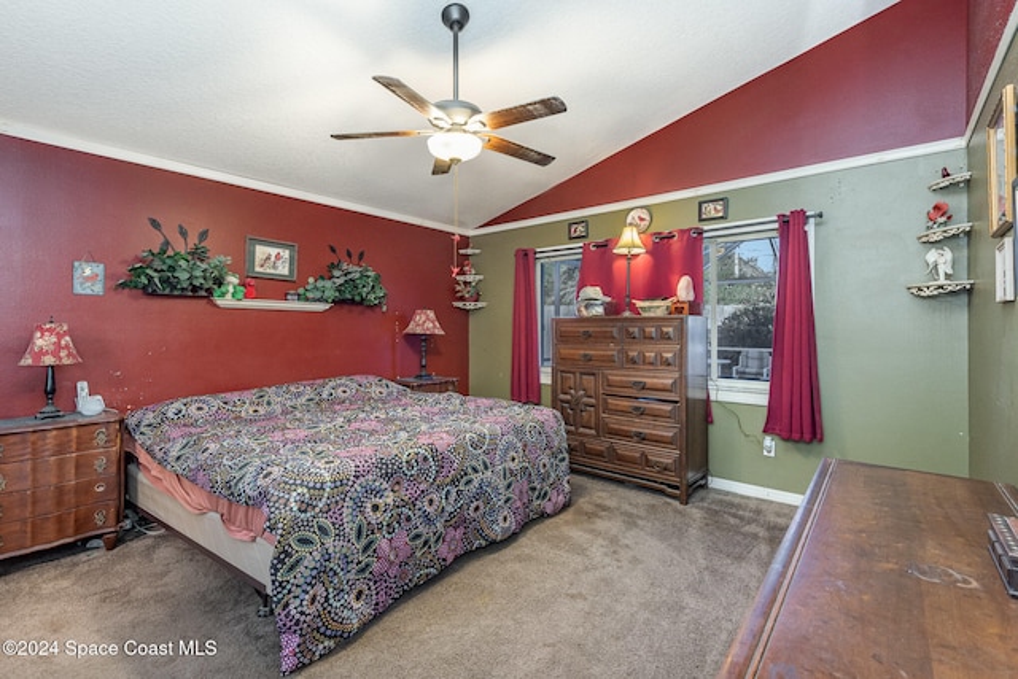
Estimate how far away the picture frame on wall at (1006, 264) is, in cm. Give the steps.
Edges: (1006, 236), (1007, 301)
Real size ≈ 25.6 cm
Size in pixels = √((1007 − 1006)² + (301 − 236)²) = 65 px
Focal length ≈ 470 px
Distance = focal length × real size ÷ size in pixels = 470 × 25.6 ÷ 65 = 185.1 cm
